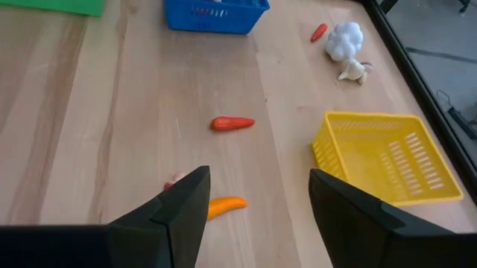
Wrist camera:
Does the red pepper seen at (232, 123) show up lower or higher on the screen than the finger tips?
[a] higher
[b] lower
a
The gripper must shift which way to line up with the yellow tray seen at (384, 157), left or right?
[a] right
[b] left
a
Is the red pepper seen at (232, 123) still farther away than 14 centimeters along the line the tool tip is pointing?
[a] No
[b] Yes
b
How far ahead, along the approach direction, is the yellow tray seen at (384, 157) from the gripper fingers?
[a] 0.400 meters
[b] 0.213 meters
b
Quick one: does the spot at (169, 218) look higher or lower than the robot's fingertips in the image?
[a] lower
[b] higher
a
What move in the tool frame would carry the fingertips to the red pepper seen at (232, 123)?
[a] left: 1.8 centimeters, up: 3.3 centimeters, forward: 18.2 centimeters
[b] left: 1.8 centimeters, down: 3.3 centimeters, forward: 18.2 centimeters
b
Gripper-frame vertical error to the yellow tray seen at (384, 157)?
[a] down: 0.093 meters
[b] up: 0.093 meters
a
